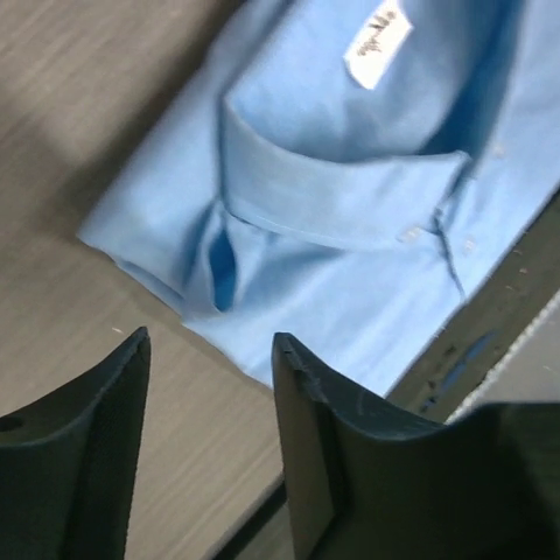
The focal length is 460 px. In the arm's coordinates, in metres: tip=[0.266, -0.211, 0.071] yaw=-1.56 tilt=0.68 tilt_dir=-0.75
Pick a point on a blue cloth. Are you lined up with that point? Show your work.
Blue cloth: pixel (329, 210)
Spot straight below the gripper: (160, 287)
Error right in the image ≈ 0.058 m
Error up in the image ≈ 0.032 m
Image right, in the arm's axes = (cos(yaw), sin(yaw)) = (cos(-1.56), sin(-1.56)) = (0.011, -1.000)
Image up, in the arm's axes = (-sin(yaw), cos(yaw)) = (1.000, 0.011)
Move = error right × image right + error up × image up = 0.058 × (0.011, -1.000) + 0.032 × (1.000, 0.011) = (0.033, -0.058) m
Goal = tip + move = (0.266, -0.211) + (0.033, -0.058) = (0.299, -0.269) m
Length of the move = √(0.033² + (-0.058)²) = 0.067 m
Lined up (within 0.02 m)? 0.067 ≥ 0.02, so no
